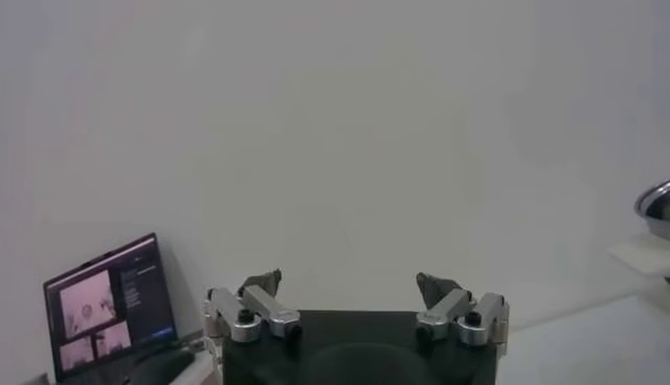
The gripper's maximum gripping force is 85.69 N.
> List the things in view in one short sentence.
A laptop with a lit screen, a robot gripper, a shiny metal object on a white ledge and a plain pale wall are in view.
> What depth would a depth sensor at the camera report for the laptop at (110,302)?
~81.2 centimeters
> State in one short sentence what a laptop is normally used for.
A laptop is normally used for computing tasks such as browsing, writing and video calls.
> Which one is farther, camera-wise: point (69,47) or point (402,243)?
point (69,47)
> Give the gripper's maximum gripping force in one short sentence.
The gripper's maximum gripping force is 85.69 N.
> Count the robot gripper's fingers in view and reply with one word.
Two
